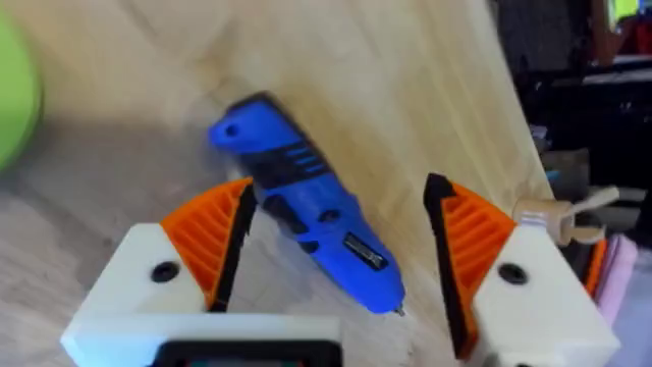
Q1. Which sits closer to the camera, the point at column 141, row 281 or the point at column 574, row 300, in this frame?
A1. The point at column 574, row 300

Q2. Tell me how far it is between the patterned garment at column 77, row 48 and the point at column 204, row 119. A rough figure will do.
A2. Not in the image

Q3. Let me check the distance from the point at column 40, row 97 to the screwdriver at column 305, row 216. A rough figure will do.
A3. About 14 centimetres

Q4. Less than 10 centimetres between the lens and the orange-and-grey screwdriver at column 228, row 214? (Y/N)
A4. No orange-and-grey screwdriver in this image

Q5. Estimate how far the point at column 540, row 243 lies from the point at column 444, row 69 in the physical scene. A rough figure will do.
A5. About 28 centimetres

